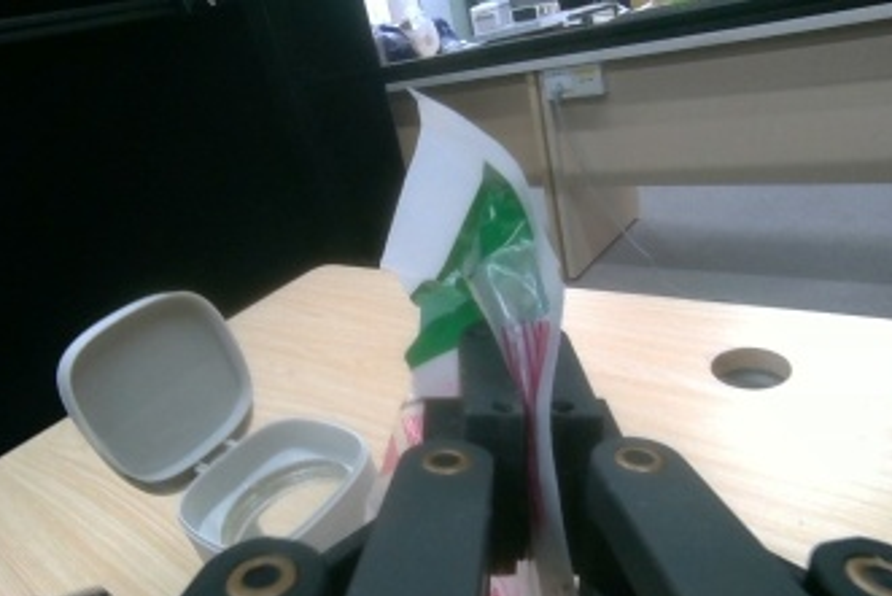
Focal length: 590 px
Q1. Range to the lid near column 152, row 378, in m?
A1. about 0.255 metres

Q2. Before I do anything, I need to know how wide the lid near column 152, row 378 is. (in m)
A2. about 0.073 metres

